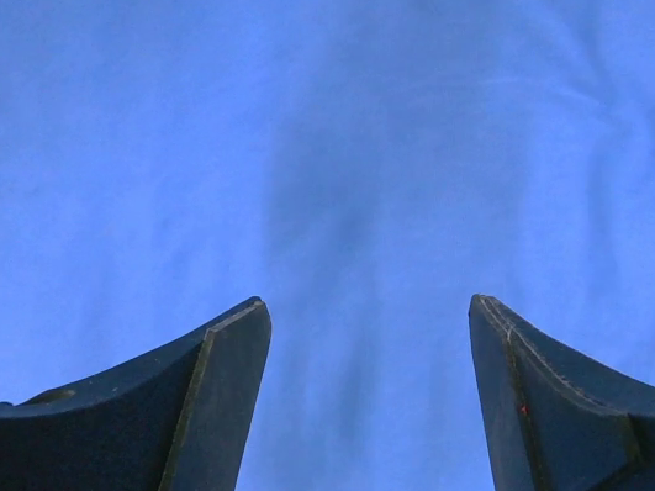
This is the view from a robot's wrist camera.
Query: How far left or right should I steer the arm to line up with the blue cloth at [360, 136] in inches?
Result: left by 0.3
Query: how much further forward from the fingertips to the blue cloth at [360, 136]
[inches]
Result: 4.4
